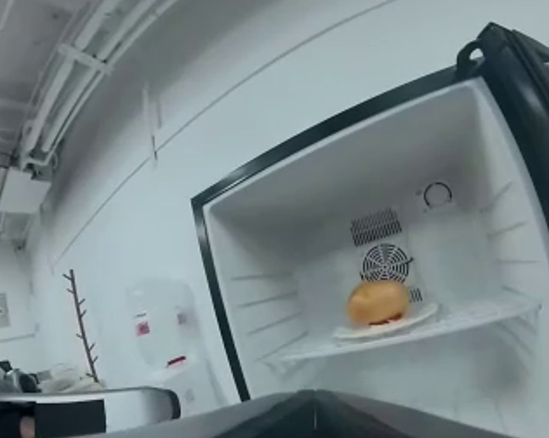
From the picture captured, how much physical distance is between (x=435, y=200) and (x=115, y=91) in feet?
8.484

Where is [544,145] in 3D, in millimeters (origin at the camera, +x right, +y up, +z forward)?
(212, 71, 147)

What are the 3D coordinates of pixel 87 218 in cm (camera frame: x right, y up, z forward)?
(-164.6, 5.2, 215.2)

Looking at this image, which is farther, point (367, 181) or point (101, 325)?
point (101, 325)

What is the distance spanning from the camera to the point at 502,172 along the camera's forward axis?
20.9 centimetres

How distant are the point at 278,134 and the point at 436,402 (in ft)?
3.686

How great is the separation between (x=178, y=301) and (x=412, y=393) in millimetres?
1250

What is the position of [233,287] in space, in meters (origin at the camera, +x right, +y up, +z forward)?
(-0.059, -0.095, 0.361)

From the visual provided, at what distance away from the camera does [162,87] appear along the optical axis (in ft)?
5.583

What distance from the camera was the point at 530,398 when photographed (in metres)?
0.195

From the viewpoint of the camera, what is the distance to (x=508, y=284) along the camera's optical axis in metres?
0.265

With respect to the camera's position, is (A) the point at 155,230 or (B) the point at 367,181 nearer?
(B) the point at 367,181

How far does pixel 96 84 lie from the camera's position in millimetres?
1703

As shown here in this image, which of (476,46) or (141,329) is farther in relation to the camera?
(141,329)

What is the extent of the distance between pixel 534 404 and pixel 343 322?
33.7cm

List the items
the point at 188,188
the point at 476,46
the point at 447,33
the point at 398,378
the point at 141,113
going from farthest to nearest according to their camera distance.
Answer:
the point at 141,113
the point at 188,188
the point at 447,33
the point at 398,378
the point at 476,46

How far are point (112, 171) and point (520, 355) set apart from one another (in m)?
2.412

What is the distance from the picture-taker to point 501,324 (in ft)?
0.995

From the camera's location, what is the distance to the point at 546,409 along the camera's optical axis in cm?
15.0

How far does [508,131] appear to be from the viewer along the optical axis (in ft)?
0.610

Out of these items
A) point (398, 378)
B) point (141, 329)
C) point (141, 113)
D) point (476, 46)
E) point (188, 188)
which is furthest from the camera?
point (141, 113)

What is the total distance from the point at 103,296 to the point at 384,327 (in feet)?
7.298

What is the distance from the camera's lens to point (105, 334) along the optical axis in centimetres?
184.7
